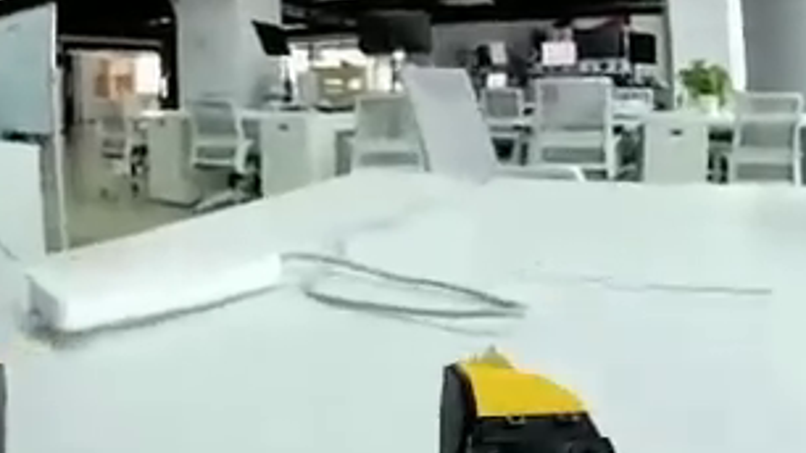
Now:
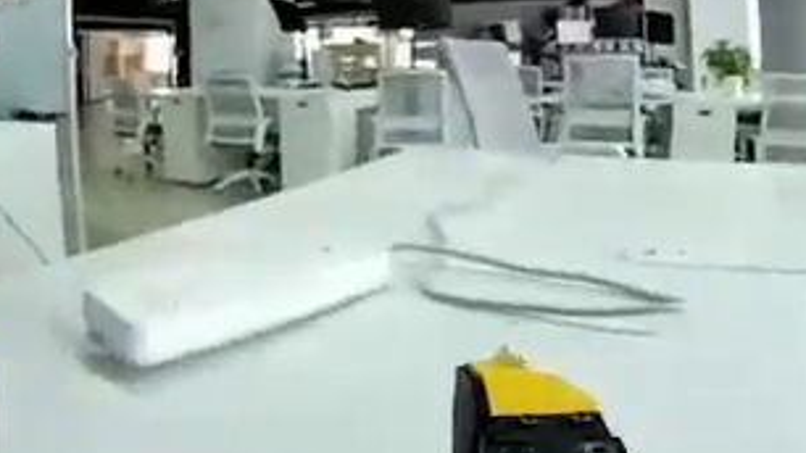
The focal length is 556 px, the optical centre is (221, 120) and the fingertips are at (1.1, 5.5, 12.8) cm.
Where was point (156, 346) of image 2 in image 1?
[77, 316]
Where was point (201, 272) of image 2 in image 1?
[141, 267]
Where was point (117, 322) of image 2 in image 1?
[48, 299]
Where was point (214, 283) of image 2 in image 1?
[148, 275]
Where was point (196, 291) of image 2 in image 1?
[129, 280]
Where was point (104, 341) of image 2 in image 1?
[41, 314]
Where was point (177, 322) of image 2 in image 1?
[103, 301]
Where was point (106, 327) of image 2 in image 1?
[42, 304]
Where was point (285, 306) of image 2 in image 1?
[185, 295]
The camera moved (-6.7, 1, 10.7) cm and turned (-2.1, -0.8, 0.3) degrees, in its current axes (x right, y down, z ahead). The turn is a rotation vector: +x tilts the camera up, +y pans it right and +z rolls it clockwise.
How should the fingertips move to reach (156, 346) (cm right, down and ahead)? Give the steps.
Match in image 1: (77, 316)
Lens distortion: too large to triangulate
Depth by eye ≈ 28.5 cm
Right of the camera ≈ -3.6 cm
Down from the camera ≈ 12.4 cm
Offset = (right, down, depth) − fingertips = (-3.6, 12.4, 28.5) − (1.1, 5.5, 12.8) = (-4.7, 6.9, 15.7) cm
Is that point where the fingertips would close? no
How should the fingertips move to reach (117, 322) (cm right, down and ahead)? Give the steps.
Match in image 1: (48, 299)
Lens distortion: too large to triangulate
Depth by eye ≈ 29.0 cm
Right of the camera ≈ -5.8 cm
Down from the camera ≈ 11.2 cm
Offset = (right, down, depth) − fingertips = (-5.8, 11.2, 29.0) − (1.1, 5.5, 12.8) = (-6.9, 5.7, 16.2) cm
Is that point where the fingertips would close? no
